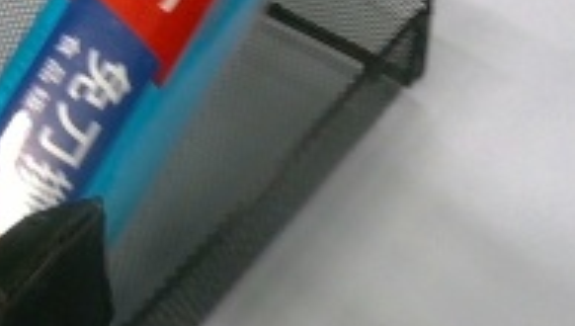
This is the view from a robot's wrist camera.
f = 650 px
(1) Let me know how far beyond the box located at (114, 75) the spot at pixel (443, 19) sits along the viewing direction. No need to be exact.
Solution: Approximately 6 inches.
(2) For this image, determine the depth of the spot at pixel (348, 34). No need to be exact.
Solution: The spot at pixel (348, 34) sits about 12 inches away.
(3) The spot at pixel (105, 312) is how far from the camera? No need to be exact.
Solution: Close to 3 inches.
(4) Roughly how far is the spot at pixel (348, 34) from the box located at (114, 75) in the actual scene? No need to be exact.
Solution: I get 6 inches.
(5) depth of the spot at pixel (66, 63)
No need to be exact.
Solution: I'd estimate 7 inches.
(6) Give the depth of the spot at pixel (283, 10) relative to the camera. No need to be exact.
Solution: Approximately 13 inches.
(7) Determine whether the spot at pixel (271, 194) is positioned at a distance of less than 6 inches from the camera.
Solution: No
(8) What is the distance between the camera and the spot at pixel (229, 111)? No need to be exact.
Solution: 12 inches or so.
